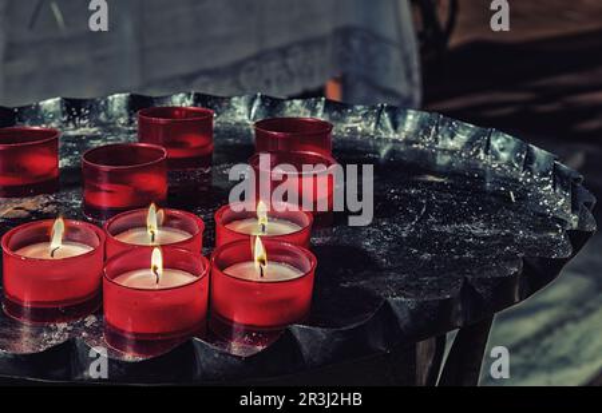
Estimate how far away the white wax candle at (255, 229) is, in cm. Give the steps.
Endpoints: (225, 225), (302, 228)
Real span ≈ 5.4 cm
Span in the image = √((302 - 225)² + (228 - 225)²) = 77 px
Focal length ≈ 1540 px
Distance from the camera = focal length × real span / span in the image = 1540 × 5.4 / 77 = 108.0 cm
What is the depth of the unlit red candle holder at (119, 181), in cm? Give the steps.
Endpoints: (82, 181), (168, 181)
Real span ≈ 6.2 cm
Span in the image = 168 - 82 = 86 px
Distance from the camera = focal length × real span / span in the image = 1540 × 6.2 / 86 = 111.0 cm
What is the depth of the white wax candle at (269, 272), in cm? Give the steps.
Endpoints: (223, 271), (304, 271)
Real span ≈ 5.2 cm
Span in the image = 304 - 223 = 81 px
Distance from the camera = focal length × real span / span in the image = 1540 × 5.2 / 81 = 98.9 cm
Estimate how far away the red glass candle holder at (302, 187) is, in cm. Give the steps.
Endpoints: (250, 163), (335, 163)
Real span ≈ 6.2 cm
Span in the image = 335 - 250 = 85 px
Distance from the camera = focal length × real span / span in the image = 1540 × 6.2 / 85 = 112.3 cm
